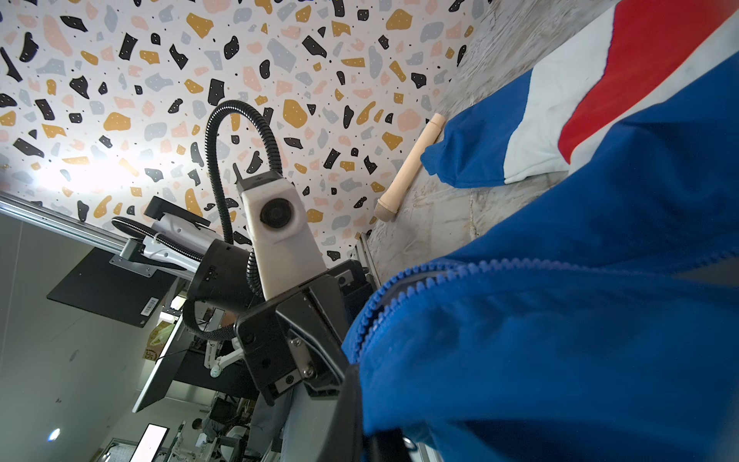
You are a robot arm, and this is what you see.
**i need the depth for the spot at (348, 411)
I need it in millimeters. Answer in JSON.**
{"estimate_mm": 70}

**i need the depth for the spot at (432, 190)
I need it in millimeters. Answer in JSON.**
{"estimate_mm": 464}

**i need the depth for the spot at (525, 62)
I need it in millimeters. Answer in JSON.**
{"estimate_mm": 358}

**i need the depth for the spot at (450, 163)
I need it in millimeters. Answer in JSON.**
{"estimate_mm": 374}

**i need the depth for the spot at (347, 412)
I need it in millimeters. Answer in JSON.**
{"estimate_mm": 70}

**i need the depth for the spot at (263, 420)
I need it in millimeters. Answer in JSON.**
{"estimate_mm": 703}

